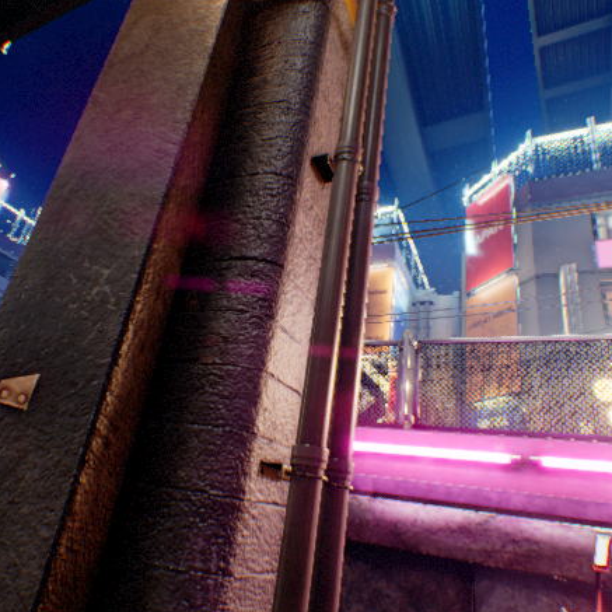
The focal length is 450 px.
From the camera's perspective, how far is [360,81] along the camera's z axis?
4.23 m

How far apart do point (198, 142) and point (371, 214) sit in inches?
65.5

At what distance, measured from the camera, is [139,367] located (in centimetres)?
299

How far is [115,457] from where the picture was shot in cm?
275

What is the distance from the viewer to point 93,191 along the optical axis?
3.79 meters

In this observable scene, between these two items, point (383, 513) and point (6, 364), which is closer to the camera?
point (6, 364)

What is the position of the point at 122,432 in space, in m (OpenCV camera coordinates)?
(-1.19, 0.82, 2.82)

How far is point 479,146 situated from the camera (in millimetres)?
33329

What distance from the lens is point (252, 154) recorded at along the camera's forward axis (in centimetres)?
375

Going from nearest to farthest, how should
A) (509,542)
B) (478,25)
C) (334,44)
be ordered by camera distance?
1. (509,542)
2. (334,44)
3. (478,25)

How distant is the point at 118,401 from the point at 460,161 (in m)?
36.2

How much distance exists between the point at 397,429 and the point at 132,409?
3023 mm

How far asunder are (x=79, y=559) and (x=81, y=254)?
2.15 meters

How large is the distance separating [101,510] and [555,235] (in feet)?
56.9

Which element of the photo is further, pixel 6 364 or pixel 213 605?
pixel 6 364

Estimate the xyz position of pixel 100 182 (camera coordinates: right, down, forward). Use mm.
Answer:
(-1770, -1049, 3802)

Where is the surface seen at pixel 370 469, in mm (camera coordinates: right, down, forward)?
(686, 1783, 4827)

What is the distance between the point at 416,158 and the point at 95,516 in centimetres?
3350

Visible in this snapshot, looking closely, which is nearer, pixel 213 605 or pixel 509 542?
pixel 213 605

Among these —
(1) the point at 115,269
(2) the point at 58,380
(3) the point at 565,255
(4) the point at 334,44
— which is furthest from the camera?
(3) the point at 565,255

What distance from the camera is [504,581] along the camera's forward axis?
3666mm

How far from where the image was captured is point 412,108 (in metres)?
29.2

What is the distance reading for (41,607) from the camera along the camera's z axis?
2.24 metres
